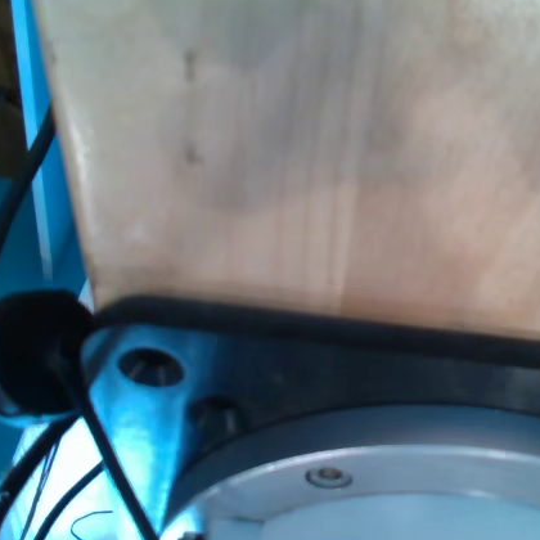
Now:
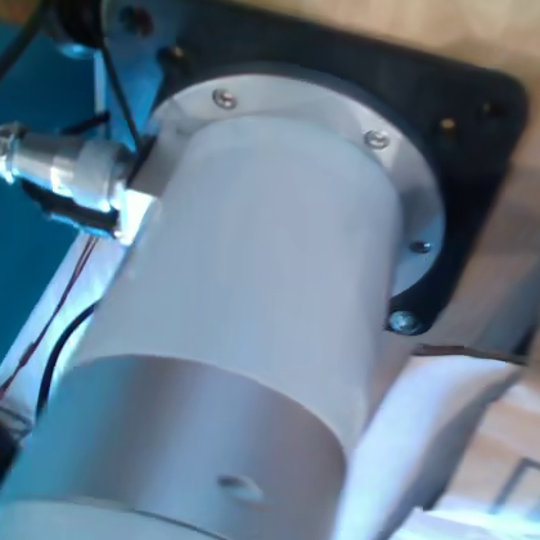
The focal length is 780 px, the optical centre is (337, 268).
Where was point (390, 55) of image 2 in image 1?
out of view
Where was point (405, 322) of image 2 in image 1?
out of view
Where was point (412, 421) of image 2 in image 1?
out of view
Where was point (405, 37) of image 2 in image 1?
out of view
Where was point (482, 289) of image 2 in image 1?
out of view
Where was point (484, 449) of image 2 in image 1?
out of view
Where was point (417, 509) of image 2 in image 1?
out of view
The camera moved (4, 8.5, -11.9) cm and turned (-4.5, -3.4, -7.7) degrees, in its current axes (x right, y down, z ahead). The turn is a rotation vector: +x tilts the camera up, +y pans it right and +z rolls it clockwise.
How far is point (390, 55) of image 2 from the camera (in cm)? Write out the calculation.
Same point in image 1: out of view, so can't triangulate
Depth ≈ 25.4 cm
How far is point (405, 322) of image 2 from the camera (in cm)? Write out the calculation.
Same point in image 1: out of view, so can't triangulate
Depth ≈ 36.4 cm
